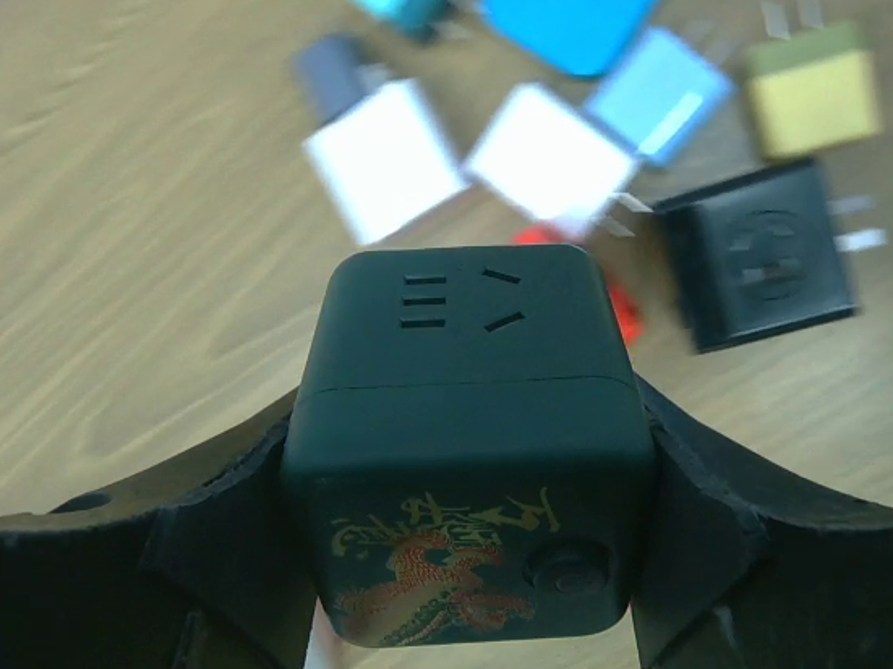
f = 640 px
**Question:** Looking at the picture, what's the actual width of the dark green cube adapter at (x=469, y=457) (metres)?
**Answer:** A gripper closing on the dark green cube adapter at (x=469, y=457) needs an opening of about 0.054 m.

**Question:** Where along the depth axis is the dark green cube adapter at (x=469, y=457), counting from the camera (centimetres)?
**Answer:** Seen from the camera, the dark green cube adapter at (x=469, y=457) lies at a depth of 9.1 cm.

